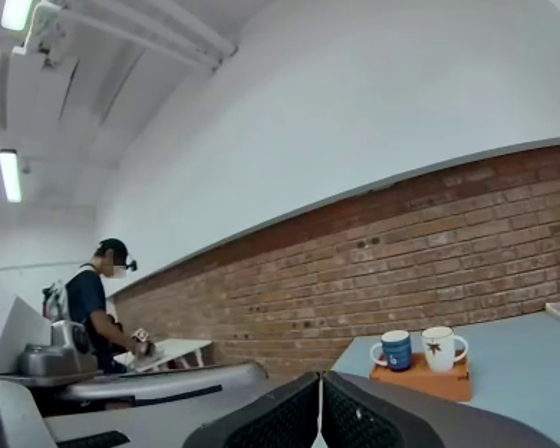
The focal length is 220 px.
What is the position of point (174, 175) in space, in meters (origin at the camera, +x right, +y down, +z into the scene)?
(-0.839, -0.397, 1.718)

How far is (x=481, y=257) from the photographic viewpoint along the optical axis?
0.614 m

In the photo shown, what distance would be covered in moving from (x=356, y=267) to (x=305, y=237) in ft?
1.016

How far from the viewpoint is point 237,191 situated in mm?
1238

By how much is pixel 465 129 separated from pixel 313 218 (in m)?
0.758

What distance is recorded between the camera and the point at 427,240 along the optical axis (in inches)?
29.73

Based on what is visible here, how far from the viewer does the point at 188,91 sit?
1.782 meters

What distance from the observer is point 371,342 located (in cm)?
76.7

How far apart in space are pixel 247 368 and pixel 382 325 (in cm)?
92.8

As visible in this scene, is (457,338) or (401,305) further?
(401,305)

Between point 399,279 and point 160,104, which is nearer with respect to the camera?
point 399,279

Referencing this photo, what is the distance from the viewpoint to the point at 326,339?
967mm

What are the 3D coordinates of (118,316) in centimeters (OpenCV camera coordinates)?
(-286.2, 144.2, 319.9)

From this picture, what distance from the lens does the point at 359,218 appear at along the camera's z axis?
939 mm

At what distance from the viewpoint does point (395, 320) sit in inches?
30.87

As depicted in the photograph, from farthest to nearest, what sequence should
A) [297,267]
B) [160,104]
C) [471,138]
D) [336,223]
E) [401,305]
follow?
[160,104], [297,267], [336,223], [401,305], [471,138]

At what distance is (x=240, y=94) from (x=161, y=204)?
43.21 inches

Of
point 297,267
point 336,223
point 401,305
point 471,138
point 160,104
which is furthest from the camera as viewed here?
point 160,104

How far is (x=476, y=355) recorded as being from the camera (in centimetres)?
40.1

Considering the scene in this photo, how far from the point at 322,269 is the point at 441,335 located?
69.3 cm

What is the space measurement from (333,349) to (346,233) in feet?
1.933

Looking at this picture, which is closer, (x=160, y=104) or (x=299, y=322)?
(x=299, y=322)

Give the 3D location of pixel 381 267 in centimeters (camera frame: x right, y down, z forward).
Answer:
(43.6, 18.1, 85.6)
